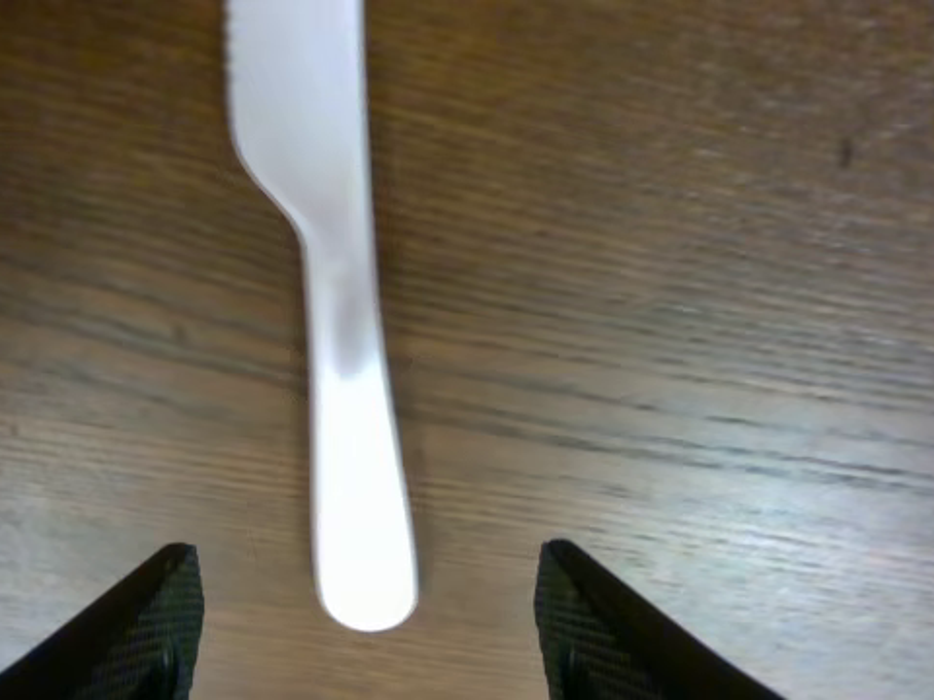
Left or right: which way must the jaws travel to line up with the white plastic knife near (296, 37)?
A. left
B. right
A
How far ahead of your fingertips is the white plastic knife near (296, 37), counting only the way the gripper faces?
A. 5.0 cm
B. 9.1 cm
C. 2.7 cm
A
